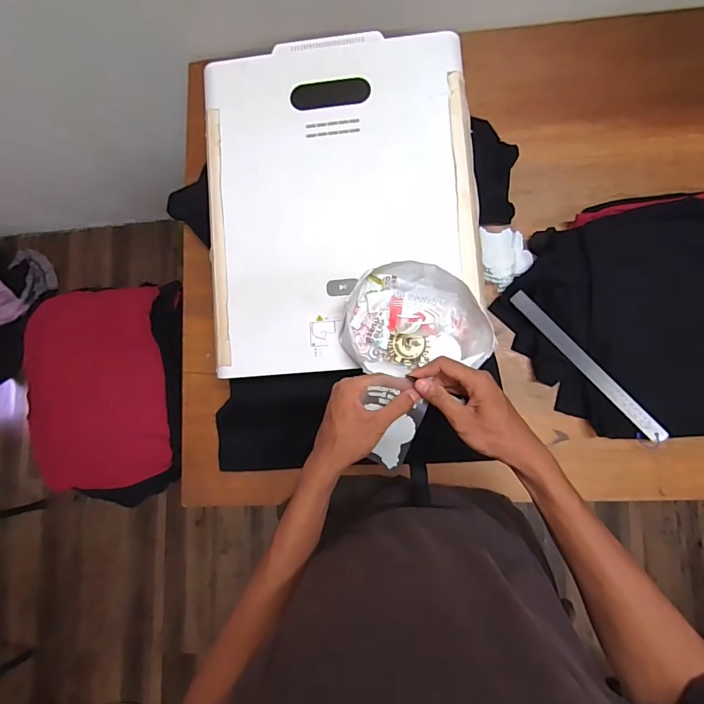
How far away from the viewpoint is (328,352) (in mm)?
595

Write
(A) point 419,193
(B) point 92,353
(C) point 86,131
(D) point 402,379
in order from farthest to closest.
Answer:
1. (C) point 86,131
2. (B) point 92,353
3. (A) point 419,193
4. (D) point 402,379

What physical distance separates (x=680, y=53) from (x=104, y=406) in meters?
1.418

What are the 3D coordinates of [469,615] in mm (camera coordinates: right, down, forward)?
(82, 184, 285)

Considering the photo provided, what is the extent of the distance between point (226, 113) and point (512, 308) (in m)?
0.572

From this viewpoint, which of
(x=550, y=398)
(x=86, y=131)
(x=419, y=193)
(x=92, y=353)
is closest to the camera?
(x=419, y=193)

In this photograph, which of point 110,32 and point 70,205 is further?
point 70,205

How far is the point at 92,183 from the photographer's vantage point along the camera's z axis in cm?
183.1

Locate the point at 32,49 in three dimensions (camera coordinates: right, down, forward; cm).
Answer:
(-118.1, -112.0, 150.6)

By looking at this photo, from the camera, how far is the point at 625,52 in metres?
0.757

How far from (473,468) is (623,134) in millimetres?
669

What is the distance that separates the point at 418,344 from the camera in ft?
1.852

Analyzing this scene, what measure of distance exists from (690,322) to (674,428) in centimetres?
18.8

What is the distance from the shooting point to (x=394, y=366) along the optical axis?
55.8 cm

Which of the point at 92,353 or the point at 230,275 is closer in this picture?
the point at 230,275

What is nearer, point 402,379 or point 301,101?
point 402,379

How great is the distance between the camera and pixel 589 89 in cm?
75.7

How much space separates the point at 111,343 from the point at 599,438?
3.483ft

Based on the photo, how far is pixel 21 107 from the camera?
62.17 inches

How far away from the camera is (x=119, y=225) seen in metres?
1.719

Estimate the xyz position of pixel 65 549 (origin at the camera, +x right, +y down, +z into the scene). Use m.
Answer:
(-1.089, 0.749, 1.547)

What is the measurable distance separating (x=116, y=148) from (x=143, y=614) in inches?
74.55

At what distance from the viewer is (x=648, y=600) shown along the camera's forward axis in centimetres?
35.9
